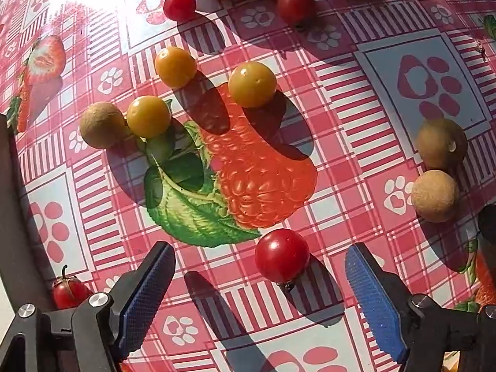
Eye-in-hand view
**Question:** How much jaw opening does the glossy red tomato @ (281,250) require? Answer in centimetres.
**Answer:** 2.3 centimetres

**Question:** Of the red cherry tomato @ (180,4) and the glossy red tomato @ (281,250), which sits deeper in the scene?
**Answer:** The red cherry tomato

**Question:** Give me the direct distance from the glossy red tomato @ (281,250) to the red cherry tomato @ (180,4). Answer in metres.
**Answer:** 0.143 metres

